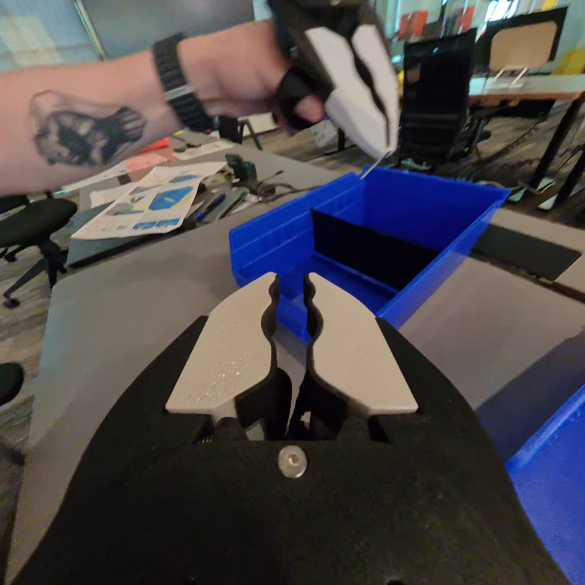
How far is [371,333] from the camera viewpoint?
8.8cm

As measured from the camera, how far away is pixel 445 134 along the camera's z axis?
1641mm

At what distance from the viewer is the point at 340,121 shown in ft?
0.579

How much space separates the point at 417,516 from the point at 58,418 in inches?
14.05

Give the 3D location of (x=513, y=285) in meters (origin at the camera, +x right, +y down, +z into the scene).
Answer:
(0.291, -0.009, 0.322)

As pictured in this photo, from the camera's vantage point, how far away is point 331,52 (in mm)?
164

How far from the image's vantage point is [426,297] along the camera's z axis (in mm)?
309

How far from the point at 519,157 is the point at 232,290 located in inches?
136.52

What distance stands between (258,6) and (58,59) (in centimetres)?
300.9

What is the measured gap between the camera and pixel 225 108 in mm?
245

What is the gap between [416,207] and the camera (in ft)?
1.267

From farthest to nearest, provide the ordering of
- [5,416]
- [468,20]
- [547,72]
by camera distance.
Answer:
[468,20]
[547,72]
[5,416]

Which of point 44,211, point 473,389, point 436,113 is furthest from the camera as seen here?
point 436,113

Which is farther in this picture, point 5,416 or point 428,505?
point 5,416

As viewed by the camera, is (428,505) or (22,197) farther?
(22,197)

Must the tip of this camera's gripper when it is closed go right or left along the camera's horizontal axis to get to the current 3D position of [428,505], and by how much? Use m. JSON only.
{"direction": "right", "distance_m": 0.025}

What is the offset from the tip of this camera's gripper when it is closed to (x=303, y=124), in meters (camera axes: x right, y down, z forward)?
(0.009, -0.130, 0.058)

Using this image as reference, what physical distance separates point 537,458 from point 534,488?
2.3cm

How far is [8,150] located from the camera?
21.7cm

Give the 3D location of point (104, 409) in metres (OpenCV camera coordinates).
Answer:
(-0.200, 0.124, 0.260)

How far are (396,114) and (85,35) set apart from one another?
16.955 feet

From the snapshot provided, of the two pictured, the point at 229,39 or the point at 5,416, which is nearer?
the point at 229,39

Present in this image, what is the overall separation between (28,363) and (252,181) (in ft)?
4.898

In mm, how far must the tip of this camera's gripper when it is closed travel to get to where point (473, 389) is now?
219

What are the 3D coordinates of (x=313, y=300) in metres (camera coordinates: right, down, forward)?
(0.009, 0.004, 0.104)

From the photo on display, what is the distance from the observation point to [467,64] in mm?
1340

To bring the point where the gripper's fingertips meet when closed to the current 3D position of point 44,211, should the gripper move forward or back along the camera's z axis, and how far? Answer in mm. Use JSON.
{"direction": "forward", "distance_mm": 1386}
